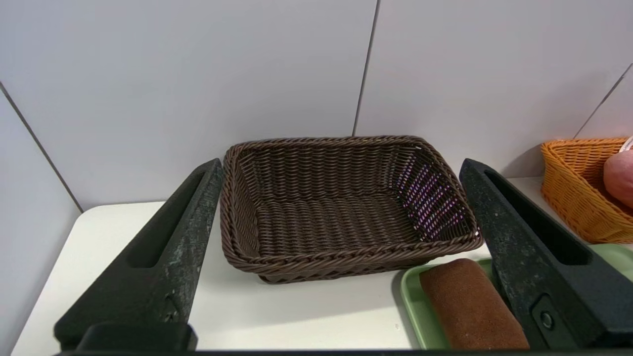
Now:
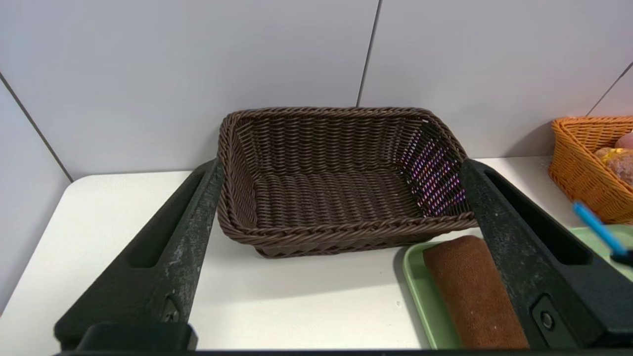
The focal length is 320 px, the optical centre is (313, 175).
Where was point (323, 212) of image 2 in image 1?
[323, 237]
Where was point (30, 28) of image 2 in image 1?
[51, 75]
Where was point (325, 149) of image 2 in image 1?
[323, 176]
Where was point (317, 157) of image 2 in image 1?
[316, 184]
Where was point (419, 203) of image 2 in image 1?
[415, 227]
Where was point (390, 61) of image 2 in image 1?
[382, 94]
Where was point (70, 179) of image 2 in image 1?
[80, 209]
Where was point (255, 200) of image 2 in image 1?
[257, 228]
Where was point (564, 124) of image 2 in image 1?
[552, 147]
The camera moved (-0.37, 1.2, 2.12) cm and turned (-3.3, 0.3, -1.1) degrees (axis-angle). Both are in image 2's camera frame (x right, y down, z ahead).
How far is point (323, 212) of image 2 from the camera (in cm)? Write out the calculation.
In image 1: (323, 237)
Lens distortion: small
Without the rotation = (323, 237) rotated by (3.3, -0.3, 1.1) degrees = (320, 218)
Disparity in y = 218 - 212 = 6 px, too small to triangulate
Depth by eye ≈ 43.2 cm
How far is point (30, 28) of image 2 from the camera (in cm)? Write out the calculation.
In image 1: (51, 75)
Lens distortion: small
Without the rotation = (51, 75) rotated by (3.3, -0.3, 1.1) degrees = (45, 49)
Disparity in y = 49 - 28 = 21 px
Pixels from centre = 49 - 175 = -126 px
Depth = (focal length · move down - pixels from centre · move ahead) / disparity = (320 · 1.2 - (-126) · 2.12) / 21 = (384 - (-267.12)) / 21 = 651.12 / 21 = 31.0 cm
